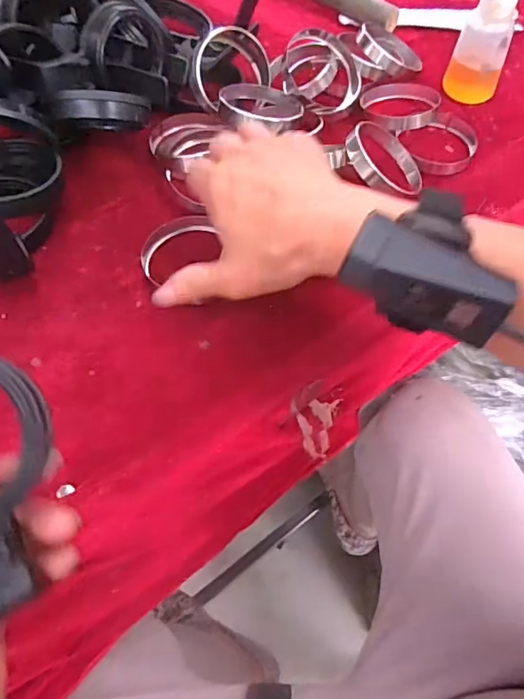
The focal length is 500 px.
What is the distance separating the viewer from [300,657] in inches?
34.10

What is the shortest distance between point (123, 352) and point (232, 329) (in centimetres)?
7.3

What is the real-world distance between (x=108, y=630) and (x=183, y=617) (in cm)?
34.9

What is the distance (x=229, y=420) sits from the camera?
30.7 centimetres

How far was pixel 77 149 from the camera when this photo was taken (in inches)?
16.52

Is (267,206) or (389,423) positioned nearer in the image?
(267,206)

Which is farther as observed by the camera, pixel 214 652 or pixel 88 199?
pixel 214 652

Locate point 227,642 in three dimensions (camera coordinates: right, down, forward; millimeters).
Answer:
(-42, 375, 674)

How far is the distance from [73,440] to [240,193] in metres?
0.172

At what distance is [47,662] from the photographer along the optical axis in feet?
1.183

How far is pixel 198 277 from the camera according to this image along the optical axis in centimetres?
30.2

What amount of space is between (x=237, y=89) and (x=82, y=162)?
14.1 cm

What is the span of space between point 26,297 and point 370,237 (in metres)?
0.261

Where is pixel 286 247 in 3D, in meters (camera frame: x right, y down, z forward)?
(0.013, -0.054, 0.263)

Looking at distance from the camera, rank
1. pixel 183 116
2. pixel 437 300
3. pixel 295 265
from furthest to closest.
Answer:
pixel 183 116 > pixel 295 265 > pixel 437 300

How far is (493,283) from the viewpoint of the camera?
0.637ft

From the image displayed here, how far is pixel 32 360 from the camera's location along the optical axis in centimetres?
33.5

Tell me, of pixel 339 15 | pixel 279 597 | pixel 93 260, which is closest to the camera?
pixel 93 260

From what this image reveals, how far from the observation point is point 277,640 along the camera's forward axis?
87.4 centimetres

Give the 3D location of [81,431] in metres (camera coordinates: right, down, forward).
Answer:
(-0.106, 0.047, 0.310)

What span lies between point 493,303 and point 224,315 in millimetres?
189

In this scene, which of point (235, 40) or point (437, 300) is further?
point (235, 40)

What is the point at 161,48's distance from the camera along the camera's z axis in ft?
1.353
